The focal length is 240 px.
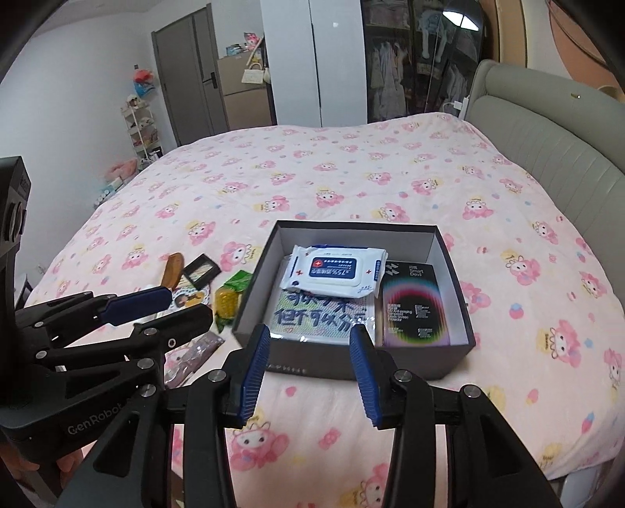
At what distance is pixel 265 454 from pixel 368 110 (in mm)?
2162

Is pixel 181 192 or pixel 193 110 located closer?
pixel 181 192

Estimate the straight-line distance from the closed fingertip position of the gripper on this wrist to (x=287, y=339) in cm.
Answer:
13.8

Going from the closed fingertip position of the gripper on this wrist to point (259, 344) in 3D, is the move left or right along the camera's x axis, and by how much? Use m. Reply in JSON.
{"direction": "left", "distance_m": 0.023}

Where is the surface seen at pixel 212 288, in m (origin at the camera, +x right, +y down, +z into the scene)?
(-0.196, 0.043, 0.463)

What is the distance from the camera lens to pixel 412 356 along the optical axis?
24.8 centimetres

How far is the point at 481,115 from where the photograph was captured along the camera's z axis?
796mm

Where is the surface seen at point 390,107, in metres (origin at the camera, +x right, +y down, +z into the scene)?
(0.675, -1.312, 1.579)

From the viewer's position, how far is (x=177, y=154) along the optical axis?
1.153 m

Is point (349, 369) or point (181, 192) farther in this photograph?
point (181, 192)

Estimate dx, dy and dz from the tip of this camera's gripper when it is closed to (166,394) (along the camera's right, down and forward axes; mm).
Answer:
(-52, 9, -63)

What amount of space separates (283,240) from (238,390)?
399 mm

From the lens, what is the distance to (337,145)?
949mm

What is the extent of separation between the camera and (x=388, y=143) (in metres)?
0.921

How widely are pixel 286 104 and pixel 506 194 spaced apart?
1836mm

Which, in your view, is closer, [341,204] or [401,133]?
[341,204]

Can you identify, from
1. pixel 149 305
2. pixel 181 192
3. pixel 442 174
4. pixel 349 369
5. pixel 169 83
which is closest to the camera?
pixel 149 305

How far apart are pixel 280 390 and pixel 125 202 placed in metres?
1.026

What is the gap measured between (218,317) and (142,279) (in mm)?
251

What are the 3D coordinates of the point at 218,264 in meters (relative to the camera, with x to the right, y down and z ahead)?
(-0.198, -0.006, 0.503)

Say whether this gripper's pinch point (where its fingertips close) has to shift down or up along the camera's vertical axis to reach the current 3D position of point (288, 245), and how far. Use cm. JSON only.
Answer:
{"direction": "up", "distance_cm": 7.9}

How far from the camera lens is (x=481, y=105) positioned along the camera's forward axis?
31.13 inches

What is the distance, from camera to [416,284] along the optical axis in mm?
381

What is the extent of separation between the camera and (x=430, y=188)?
60.2 cm

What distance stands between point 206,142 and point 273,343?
1418 millimetres

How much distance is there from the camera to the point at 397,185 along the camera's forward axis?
66.3 centimetres

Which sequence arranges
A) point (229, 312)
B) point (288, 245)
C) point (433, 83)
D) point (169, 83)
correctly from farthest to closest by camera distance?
point (169, 83) > point (433, 83) > point (288, 245) > point (229, 312)
